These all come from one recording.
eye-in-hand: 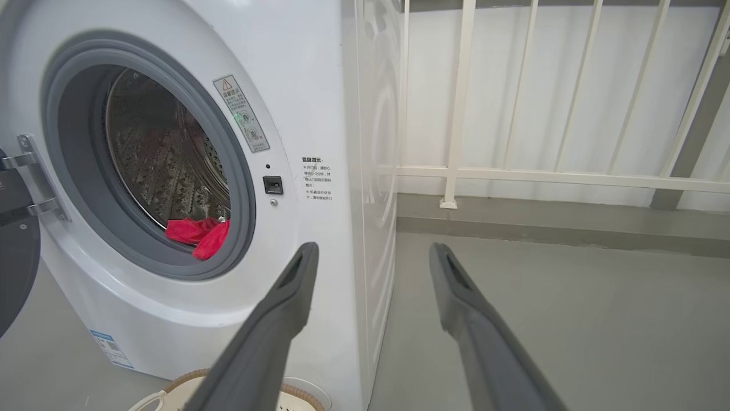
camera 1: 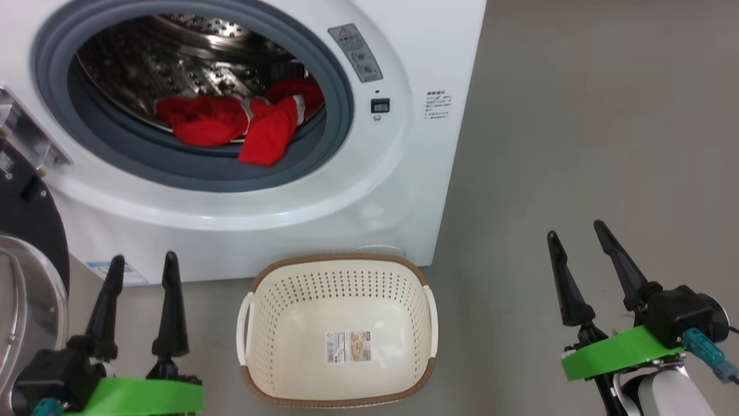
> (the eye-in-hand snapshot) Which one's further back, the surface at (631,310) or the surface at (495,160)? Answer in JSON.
{"value": "surface at (495,160)"}
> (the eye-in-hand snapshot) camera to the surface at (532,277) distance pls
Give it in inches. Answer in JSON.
{"value_in": 31.8}
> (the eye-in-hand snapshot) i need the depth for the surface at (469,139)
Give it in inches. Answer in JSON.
{"value_in": 40.0}
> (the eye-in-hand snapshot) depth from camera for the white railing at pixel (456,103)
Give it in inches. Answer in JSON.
{"value_in": 36.1}
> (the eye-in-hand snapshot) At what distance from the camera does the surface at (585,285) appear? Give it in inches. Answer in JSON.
{"value_in": 30.0}
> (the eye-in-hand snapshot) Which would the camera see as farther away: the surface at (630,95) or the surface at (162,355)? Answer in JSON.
{"value": "surface at (630,95)"}
